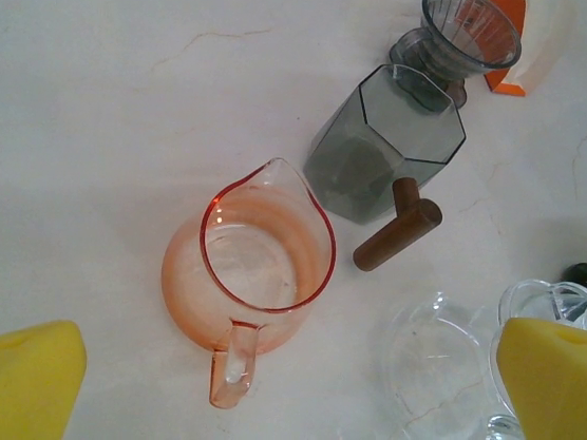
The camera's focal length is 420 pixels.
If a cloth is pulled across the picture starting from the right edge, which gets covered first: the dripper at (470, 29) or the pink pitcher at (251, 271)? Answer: The dripper
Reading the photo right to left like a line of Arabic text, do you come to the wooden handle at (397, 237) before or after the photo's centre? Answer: Before
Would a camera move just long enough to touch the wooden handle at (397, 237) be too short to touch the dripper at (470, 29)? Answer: Yes
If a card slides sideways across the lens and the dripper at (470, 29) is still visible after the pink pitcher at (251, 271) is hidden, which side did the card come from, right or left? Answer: Left
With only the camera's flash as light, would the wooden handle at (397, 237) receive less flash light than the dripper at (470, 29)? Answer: No
